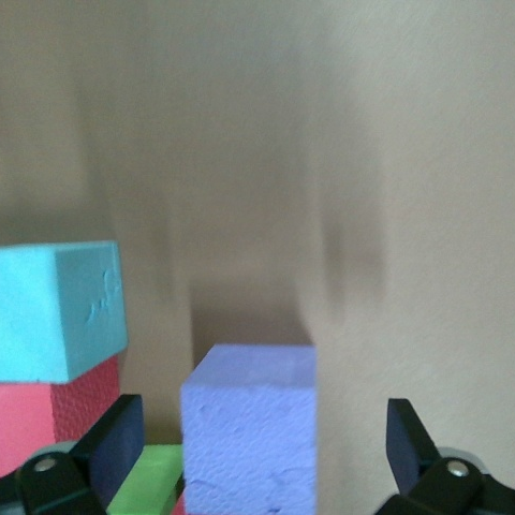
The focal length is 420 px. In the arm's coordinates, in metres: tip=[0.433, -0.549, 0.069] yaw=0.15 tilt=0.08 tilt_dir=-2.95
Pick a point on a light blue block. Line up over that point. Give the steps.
Light blue block: at (32, 311)
Where the gripper would land: (269, 406)
Gap right in the picture ≈ -0.104 m
Gap up in the picture ≈ 0.041 m
Picture right, in the arm's axes = (cos(yaw), sin(yaw)) = (cos(0.15), sin(0.15)) = (0.989, 0.149)
Picture up, in the arm's axes = (-sin(yaw), cos(yaw)) = (-0.149, 0.989)
Move = gap right · picture right + gap up · picture up = -0.104 · (0.989, 0.149) + 0.041 · (-0.149, 0.989) = (-0.109, 0.025) m
New position = tip + move = (0.433, -0.549) + (-0.109, 0.025) = (0.324, -0.524) m
Distance to move = √((-0.109)² + 0.025²) = 0.112 m
Already lined up (within 0.02 m)? 0.112 ≥ 0.02, so no
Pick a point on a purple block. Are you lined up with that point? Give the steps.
Purple block: at (251, 430)
Where the gripper would land: (269, 406)
Gap right in the picture ≈ -0.009 m
Gap up in the picture ≈ -0.011 m
Picture right, in the arm's axes = (cos(yaw), sin(yaw)) = (cos(0.15), sin(0.15)) = (0.989, 0.149)
Picture up, in the arm's axes = (-sin(yaw), cos(yaw)) = (-0.149, 0.989)
Move = gap right · picture right + gap up · picture up = -0.009 · (0.989, 0.149) + (-0.011) · (-0.149, 0.989) = (-0.007, -0.012) m
New position = tip + move = (0.433, -0.549) + (-0.007, -0.012) = (0.426, -0.561) m
Distance to move = √((-0.007)² + (-0.012)²) = 0.014 m
Lined up (within 0.02 m)? 0.014 < 0.02, so yes
